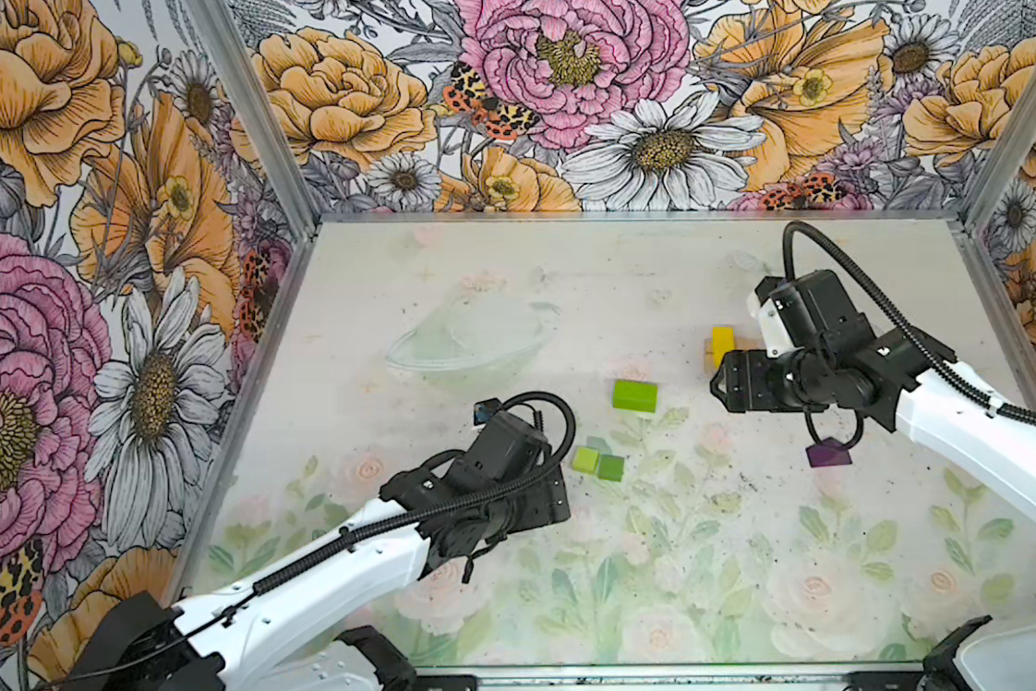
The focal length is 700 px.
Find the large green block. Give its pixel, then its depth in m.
(632, 395), 1.017 m
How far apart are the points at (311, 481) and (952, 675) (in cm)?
77.3
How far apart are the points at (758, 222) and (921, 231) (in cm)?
28.6
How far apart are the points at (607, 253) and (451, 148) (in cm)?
31.2
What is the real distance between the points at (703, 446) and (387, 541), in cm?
50.7
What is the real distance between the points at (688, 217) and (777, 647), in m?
0.724
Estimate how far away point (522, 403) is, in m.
0.766
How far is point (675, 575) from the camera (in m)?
0.851
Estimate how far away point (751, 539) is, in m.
0.881
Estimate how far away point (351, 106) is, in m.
1.105
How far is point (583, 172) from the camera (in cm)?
120.1
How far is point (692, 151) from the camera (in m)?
1.179
